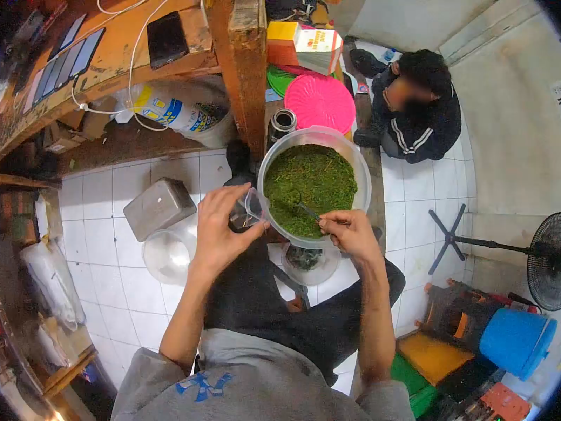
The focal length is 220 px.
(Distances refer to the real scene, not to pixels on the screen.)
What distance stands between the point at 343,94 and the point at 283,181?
0.426m

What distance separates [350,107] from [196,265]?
696 mm

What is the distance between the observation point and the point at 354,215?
38.2 cm

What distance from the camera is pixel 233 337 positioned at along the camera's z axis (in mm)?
403

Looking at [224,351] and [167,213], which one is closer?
[224,351]

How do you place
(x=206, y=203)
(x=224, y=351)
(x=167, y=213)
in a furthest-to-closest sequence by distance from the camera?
1. (x=167, y=213)
2. (x=224, y=351)
3. (x=206, y=203)

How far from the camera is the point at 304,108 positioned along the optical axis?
0.641m

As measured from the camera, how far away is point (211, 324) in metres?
0.410

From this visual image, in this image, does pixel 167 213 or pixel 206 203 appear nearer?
pixel 206 203

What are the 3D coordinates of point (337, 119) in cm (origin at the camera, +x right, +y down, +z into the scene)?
(19.5, -30.8, 66.8)

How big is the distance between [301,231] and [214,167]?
749mm

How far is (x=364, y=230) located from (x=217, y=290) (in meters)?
0.337

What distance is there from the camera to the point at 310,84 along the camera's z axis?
24.72 inches

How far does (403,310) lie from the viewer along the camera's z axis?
107.2 cm

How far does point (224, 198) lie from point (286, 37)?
0.544 meters

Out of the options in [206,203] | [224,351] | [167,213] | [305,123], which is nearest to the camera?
[206,203]

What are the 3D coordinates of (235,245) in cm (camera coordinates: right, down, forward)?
(-6.8, 5.4, 32.2)

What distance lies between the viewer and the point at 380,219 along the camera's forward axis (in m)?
1.197

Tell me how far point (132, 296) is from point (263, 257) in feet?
3.434

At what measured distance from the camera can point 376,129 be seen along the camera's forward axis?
3.604 feet

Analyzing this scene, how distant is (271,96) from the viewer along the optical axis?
680mm

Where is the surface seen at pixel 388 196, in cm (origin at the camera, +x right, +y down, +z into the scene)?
(65.5, -8.5, 119.3)
